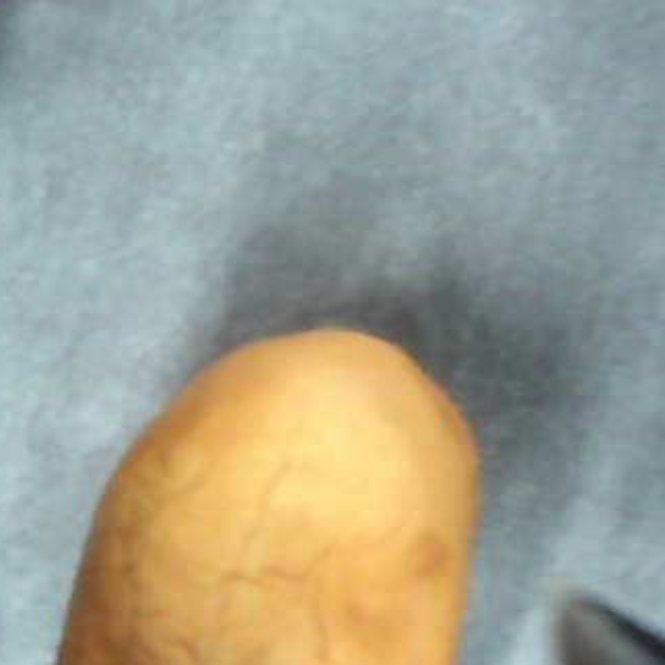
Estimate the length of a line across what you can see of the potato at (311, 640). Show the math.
True span ≈ 5.0 cm
Edge pixels: (71, 603), (451, 663)
Span in pixels = √((451 - 71)² + (663 - 603)²) = 385 px
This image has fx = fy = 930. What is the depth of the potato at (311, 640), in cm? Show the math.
Distance from the camera = focal length · true span / span in pixels = 930 · 5.0 / 385 = 12.1 cm
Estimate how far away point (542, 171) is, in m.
0.158
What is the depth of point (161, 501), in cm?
11.7
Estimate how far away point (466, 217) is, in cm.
15.9
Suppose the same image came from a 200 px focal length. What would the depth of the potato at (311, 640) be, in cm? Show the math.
Distance from the camera = focal length · true span / span in pixels = 200 · 5.0 / 385 = 2.6 cm
